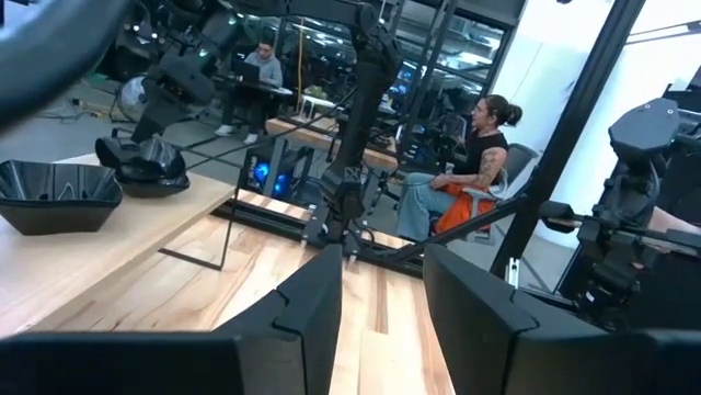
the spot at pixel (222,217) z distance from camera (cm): 76
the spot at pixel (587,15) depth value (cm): 339
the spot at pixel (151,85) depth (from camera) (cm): 41
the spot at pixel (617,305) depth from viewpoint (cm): 74
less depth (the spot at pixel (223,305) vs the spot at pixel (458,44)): spot at pixel (223,305)
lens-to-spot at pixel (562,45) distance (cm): 347
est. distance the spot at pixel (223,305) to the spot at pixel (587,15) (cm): 425
